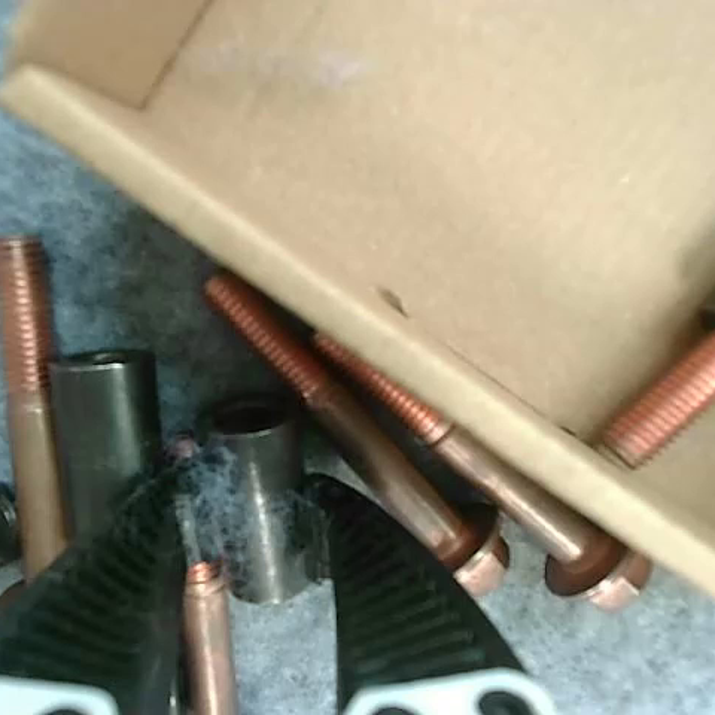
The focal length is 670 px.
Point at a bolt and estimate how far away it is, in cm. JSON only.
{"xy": [468, 542], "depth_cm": 11.9}
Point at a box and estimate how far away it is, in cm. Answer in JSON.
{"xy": [487, 189], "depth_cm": 11.5}
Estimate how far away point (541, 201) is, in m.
0.115
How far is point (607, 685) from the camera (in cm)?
13.8
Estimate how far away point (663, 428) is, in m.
0.118
